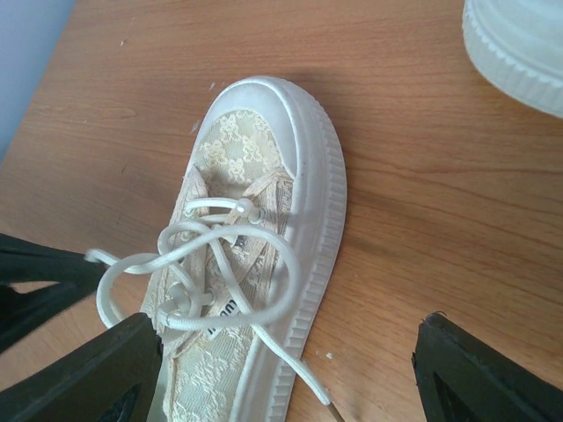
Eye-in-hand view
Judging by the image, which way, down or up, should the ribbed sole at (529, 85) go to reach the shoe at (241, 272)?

Down

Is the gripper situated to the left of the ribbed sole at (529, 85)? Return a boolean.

True

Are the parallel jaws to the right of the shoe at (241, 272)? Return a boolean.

True

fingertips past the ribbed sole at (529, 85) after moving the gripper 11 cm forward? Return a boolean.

True

